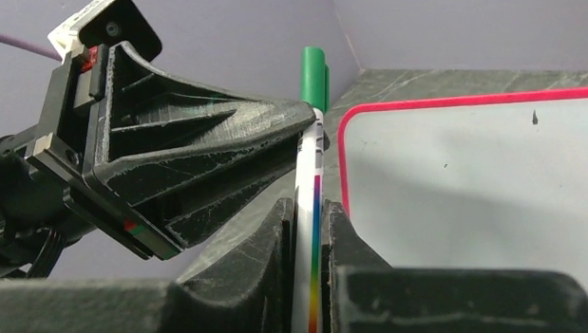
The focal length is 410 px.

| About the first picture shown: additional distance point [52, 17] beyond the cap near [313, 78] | 38 centimetres |
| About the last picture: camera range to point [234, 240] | 71 centimetres |
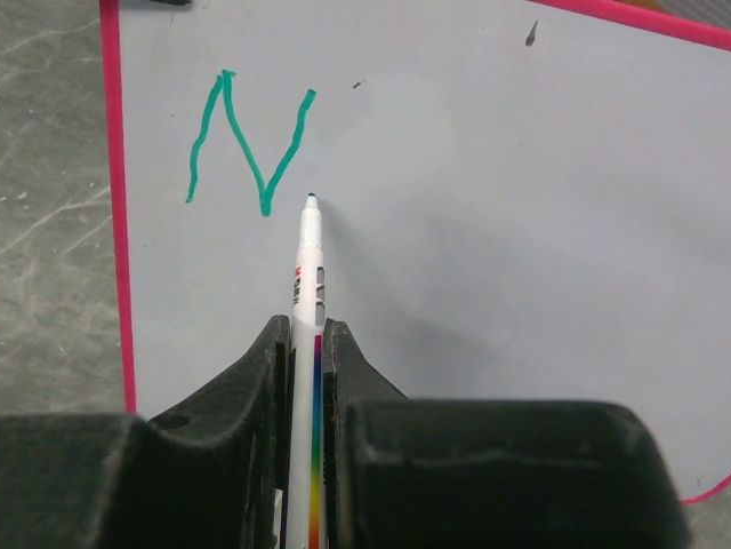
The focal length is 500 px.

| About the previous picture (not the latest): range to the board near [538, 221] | 23 centimetres |
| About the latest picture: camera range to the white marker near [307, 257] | 16 centimetres |
